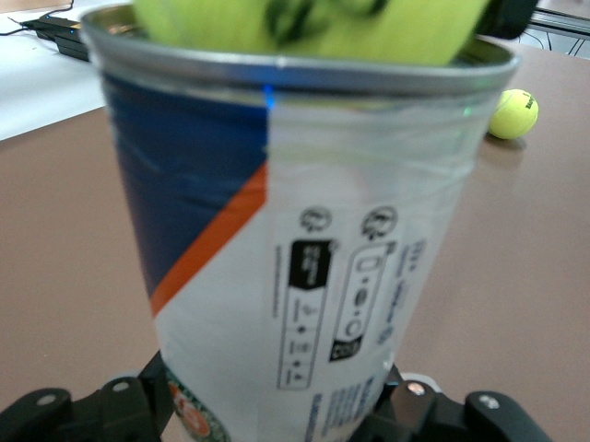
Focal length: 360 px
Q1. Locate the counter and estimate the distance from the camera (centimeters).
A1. (75, 231), 30.6 cm

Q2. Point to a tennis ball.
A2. (313, 28)

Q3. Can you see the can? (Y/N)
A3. Y

